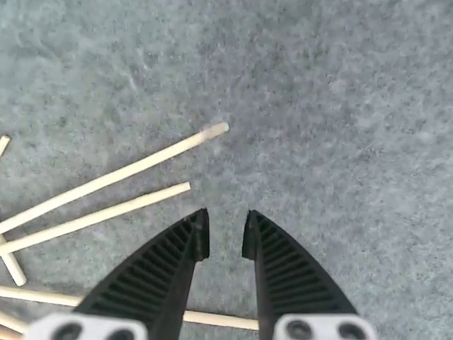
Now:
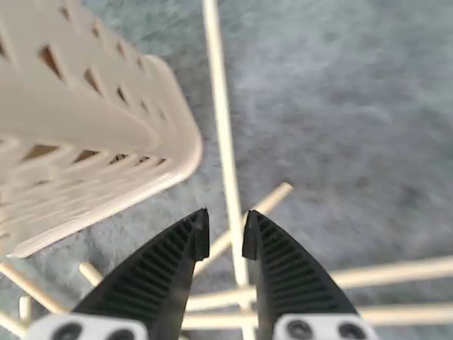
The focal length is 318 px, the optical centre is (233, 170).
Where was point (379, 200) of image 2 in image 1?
[78, 133]
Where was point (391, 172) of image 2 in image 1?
[81, 109]
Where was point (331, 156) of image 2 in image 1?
[33, 105]
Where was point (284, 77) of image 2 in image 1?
out of view
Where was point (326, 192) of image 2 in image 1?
[39, 136]
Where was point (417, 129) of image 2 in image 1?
[89, 70]
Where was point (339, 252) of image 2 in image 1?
[61, 181]
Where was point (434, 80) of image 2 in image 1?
[91, 25]
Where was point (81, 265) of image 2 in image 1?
out of view
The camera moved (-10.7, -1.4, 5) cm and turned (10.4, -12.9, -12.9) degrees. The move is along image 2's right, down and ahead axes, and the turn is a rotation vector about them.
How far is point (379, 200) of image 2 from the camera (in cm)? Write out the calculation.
Match in image 1: (78, 133)
Lens distortion: small
Corrected for the turn = (78, 133) rotated by (-10.4, 12.9, 12.9) degrees = (165, 168)
Parallax in x = 165 - 379 = -214 px
Pixels from centre = 165 - 233 = -68 px
Depth = (focal length * move right - pixels from centre * move ahead) / parallax = (318 * (-10.7) - (-68) * 5) / (-214) = (-3402.6 - (-340)) / (-214) = -3062.6 / (-214) = 14.3 cm
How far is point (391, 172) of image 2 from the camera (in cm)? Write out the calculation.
Match in image 1: (81, 109)
Lens distortion: small
Corrected for the turn = (81, 109) rotated by (-10.4, 12.9, 12.9) degrees = (173, 148)
Parallax in x = 173 - 391 = -218 px
Pixels from centre = 173 - 233 = -60 px
Depth = (focal length * move right - pixels from centre * move ahead) / parallax = (318 * (-10.7) - (-60) * 5) / (-218) = (-3402.6 - (-300)) / (-218) = -3102.6 / (-218) = 14.2 cm
